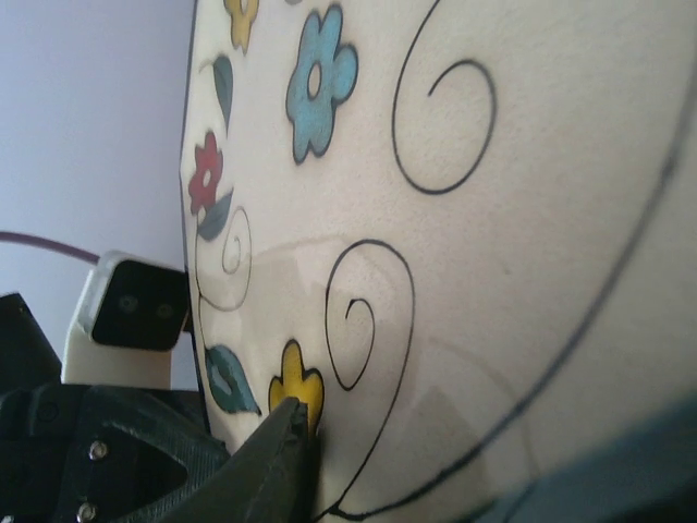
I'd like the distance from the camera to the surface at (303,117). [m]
0.126 m.
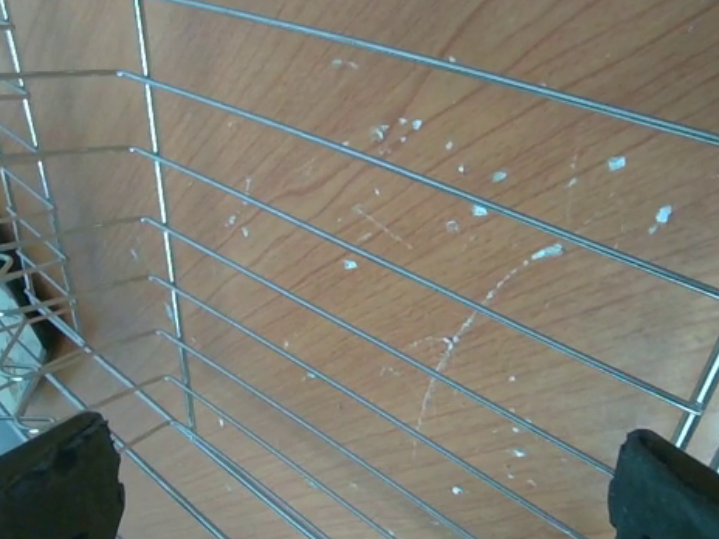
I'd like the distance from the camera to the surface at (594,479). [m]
0.203 m.
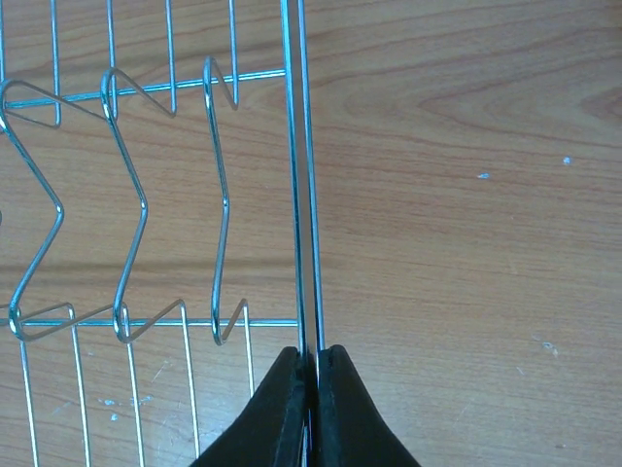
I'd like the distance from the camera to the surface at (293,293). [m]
0.193 m.
